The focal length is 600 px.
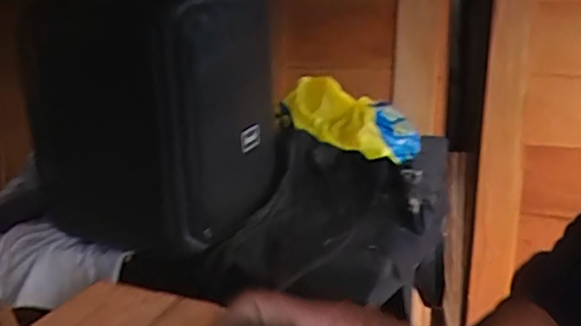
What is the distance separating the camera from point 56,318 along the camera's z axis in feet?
1.912

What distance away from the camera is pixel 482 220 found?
1796mm

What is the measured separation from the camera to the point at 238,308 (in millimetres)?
286

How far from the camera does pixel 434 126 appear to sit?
1.775 metres

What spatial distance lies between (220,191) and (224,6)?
23.9cm

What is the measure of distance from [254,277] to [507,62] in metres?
1.251

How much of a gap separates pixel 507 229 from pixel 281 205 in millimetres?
1158

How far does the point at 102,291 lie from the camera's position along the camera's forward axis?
0.635m

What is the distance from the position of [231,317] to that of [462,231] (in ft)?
5.405

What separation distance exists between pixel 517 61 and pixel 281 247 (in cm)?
120.5

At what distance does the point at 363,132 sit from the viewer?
105.0 centimetres

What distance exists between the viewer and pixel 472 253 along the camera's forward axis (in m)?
1.819

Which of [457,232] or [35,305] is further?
[457,232]

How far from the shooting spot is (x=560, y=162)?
169.7cm

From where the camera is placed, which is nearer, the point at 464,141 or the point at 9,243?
the point at 9,243

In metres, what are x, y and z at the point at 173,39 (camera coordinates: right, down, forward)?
(-0.123, -0.130, 0.634)

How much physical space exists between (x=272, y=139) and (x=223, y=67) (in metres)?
0.195

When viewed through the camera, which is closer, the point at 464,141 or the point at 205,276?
the point at 205,276

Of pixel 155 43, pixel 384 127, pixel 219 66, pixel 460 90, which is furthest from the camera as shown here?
pixel 460 90

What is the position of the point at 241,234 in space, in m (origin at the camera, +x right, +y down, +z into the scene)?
(-0.062, 0.091, 0.762)

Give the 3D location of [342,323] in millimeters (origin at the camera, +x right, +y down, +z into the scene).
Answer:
(26, 80, 297)

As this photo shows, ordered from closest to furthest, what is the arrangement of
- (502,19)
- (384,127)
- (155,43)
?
(155,43), (384,127), (502,19)

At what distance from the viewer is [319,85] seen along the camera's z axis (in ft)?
3.611
